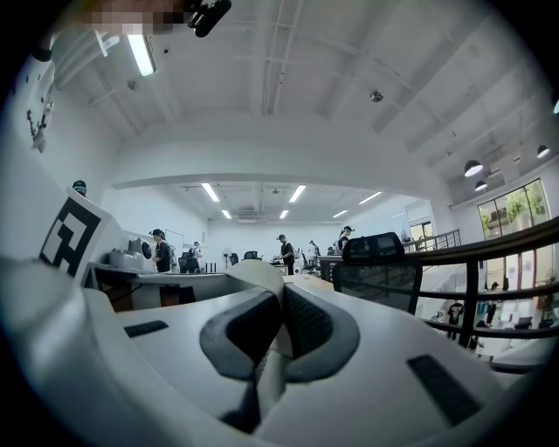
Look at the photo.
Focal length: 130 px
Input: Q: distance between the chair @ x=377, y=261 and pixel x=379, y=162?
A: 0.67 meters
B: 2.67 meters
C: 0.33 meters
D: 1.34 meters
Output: B
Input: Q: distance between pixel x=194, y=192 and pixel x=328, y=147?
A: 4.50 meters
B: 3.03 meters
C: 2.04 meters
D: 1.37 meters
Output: A
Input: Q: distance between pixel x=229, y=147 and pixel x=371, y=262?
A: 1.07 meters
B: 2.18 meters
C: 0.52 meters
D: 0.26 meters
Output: B
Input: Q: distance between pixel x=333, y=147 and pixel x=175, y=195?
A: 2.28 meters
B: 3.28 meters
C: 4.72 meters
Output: C
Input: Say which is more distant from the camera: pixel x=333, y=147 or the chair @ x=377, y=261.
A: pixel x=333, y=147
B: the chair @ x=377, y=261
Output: A
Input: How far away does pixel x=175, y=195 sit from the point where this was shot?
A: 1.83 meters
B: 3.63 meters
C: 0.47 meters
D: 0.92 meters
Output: B
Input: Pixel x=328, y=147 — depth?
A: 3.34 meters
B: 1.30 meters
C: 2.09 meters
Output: C
